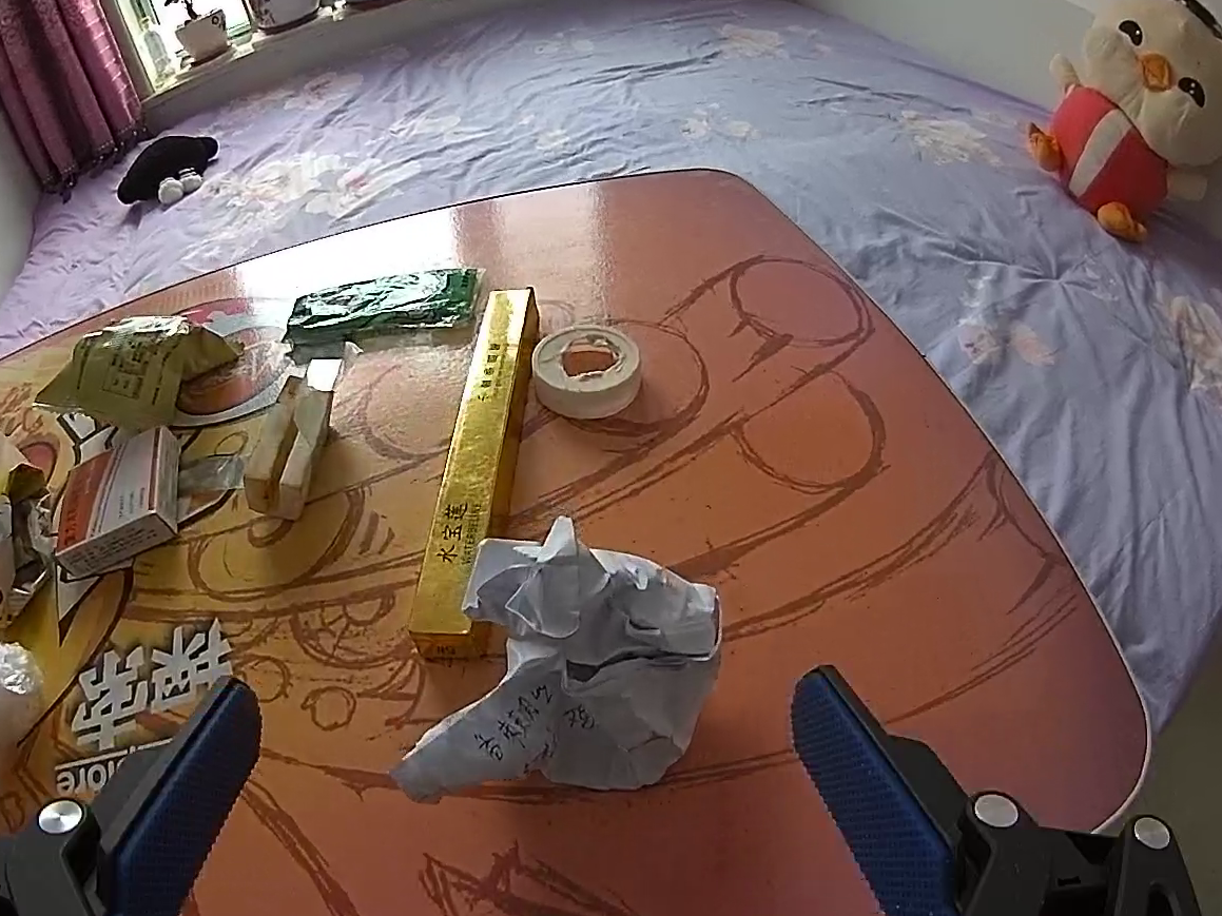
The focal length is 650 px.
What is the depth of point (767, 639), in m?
0.17
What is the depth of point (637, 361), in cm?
22.4
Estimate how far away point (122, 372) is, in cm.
22.0
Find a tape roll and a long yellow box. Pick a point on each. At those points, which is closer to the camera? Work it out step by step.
Tape roll: pixel (587, 369), depth ~ 22.8 cm
Long yellow box: pixel (470, 511), depth ~ 18.9 cm
Depths: 18.9 < 22.8
Closer to the camera: long yellow box
